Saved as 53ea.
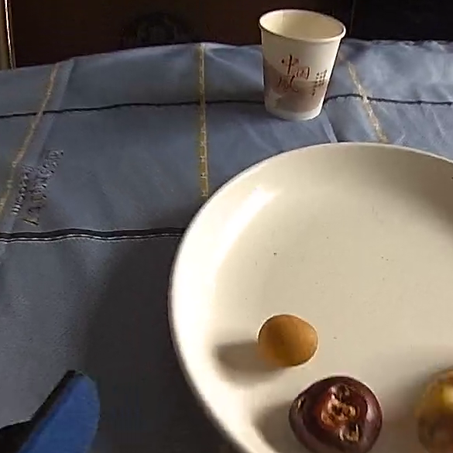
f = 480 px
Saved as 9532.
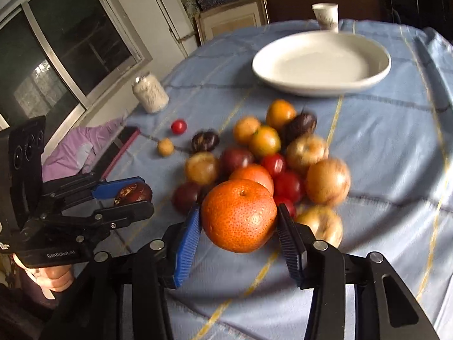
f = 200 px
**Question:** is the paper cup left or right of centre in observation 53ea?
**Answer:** Right.

